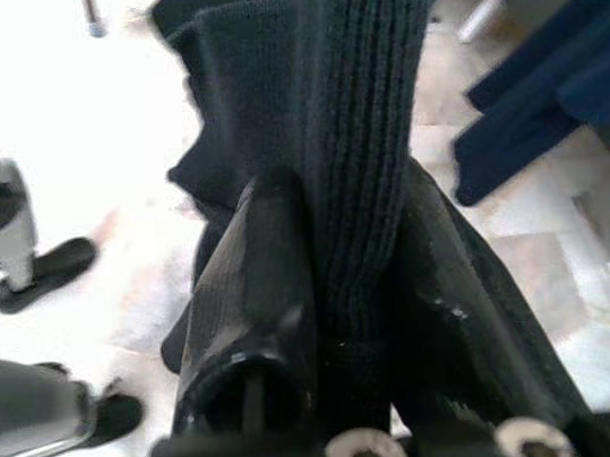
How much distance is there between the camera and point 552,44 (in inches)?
35.51

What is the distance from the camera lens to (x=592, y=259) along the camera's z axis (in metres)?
1.068

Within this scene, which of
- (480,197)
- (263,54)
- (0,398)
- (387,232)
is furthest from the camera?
(480,197)

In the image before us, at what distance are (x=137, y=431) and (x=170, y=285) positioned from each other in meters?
0.255

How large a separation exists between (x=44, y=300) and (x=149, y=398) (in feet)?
0.840

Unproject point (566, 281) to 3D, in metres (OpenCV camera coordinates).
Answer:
(0.582, 0.117, 1.027)

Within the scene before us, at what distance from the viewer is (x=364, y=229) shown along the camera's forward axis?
0.061 metres

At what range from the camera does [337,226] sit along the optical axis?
6.1 centimetres

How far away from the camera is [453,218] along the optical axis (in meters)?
0.072

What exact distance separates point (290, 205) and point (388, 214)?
0.015 meters

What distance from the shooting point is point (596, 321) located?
0.999 meters

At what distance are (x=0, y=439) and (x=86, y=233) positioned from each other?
55.3 cm

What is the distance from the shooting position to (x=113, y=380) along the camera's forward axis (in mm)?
751

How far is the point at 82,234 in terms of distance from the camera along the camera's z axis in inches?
33.56

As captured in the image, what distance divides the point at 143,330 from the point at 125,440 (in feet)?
0.587

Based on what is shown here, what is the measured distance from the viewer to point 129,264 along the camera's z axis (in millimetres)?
849

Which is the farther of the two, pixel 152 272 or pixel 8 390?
pixel 152 272

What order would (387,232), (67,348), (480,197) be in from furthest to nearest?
(480,197) > (67,348) > (387,232)

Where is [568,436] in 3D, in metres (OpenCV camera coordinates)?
(0.037, 0.029, 0.064)

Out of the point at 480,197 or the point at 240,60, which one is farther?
the point at 480,197

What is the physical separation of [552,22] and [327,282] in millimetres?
1055

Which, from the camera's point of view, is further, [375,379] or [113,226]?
[113,226]

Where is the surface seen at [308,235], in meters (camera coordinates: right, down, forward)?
(0.000, 0.001, 0.065)
